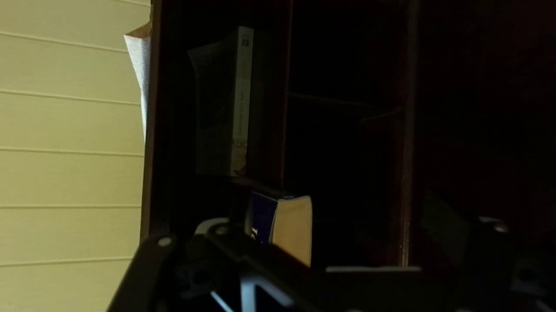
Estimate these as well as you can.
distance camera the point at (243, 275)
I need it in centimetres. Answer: 9.5 cm from the camera.
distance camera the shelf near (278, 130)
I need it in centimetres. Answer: 31.4 cm from the camera.
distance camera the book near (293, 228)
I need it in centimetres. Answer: 23.9 cm from the camera.
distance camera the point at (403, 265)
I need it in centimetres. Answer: 33.1 cm from the camera.
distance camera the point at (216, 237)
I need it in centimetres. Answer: 11.2 cm from the camera.
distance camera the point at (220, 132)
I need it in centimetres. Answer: 45.0 cm from the camera.
